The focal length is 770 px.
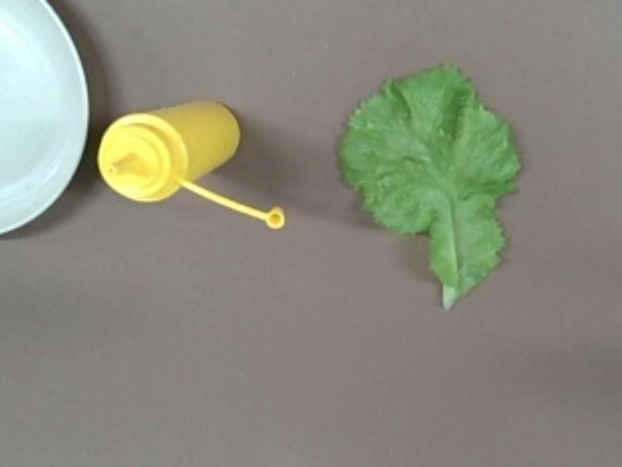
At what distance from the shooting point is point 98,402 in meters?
0.622

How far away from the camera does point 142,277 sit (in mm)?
593

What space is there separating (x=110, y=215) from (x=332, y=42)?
8.08 inches

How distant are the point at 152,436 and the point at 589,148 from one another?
1.316ft

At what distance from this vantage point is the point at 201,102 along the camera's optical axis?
53.8 centimetres

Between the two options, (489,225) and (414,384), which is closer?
(489,225)

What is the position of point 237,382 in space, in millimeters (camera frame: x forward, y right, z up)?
(604, -55, -115)

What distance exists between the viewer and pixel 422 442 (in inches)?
23.48

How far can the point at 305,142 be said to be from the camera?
0.552 metres

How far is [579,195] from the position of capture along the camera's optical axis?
53.5 centimetres

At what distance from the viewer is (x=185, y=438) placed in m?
0.621

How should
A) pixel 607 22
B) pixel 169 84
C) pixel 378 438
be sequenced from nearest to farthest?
pixel 607 22 → pixel 169 84 → pixel 378 438

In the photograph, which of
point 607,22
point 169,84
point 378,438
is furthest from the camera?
point 378,438

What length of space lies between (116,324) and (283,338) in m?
0.127

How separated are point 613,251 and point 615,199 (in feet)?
0.127

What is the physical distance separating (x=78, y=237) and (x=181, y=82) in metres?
0.140

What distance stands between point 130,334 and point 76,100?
17.8 centimetres

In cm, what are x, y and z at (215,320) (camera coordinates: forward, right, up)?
(59.4, -7.0, -6.6)

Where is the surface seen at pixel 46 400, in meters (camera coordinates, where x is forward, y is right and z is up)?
(0.628, -0.203, -0.130)

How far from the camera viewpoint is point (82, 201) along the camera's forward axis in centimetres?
58.4

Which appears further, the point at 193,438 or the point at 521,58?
the point at 193,438

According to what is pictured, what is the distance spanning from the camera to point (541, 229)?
54.5cm

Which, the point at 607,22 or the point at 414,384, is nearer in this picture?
the point at 607,22
